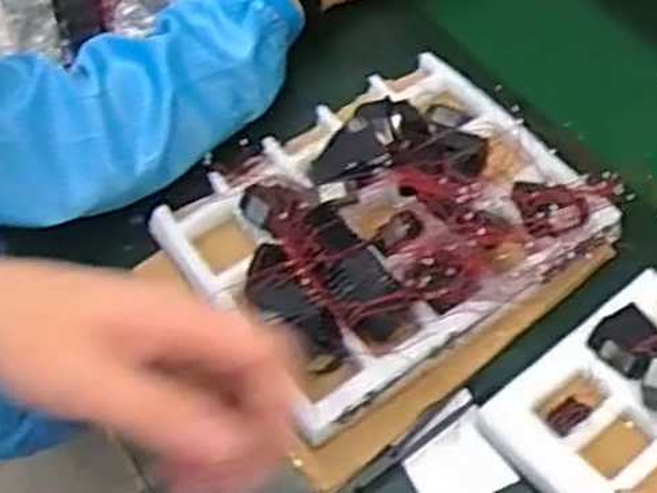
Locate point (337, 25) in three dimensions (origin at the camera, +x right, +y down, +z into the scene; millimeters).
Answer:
(8, -183, 740)

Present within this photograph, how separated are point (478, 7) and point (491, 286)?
1.041ft

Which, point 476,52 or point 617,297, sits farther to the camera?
point 476,52

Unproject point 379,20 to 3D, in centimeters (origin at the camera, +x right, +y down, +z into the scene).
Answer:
(4.3, -18.8, 74.4)

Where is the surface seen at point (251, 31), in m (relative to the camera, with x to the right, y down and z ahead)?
(-0.057, -0.159, 0.661)

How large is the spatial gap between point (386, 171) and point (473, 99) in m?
0.114

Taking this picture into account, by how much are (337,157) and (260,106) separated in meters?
0.089

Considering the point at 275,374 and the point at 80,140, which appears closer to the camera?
the point at 275,374

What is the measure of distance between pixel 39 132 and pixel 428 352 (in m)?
0.287

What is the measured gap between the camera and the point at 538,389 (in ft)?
1.734

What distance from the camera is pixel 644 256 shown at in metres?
0.568

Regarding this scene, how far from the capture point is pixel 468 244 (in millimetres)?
544

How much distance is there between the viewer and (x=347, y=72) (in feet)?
2.322

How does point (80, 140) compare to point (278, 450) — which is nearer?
point (278, 450)

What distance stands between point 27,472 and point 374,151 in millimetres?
874

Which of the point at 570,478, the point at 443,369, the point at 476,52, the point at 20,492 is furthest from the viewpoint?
the point at 20,492

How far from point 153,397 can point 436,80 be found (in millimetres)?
425

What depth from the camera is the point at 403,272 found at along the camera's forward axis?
0.558 meters

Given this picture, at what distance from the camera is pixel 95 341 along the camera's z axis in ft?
1.044

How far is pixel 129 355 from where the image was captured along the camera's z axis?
0.321 meters

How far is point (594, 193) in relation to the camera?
57.6cm

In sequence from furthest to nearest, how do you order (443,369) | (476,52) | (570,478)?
(476,52) → (443,369) → (570,478)

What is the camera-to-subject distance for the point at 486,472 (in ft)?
1.805
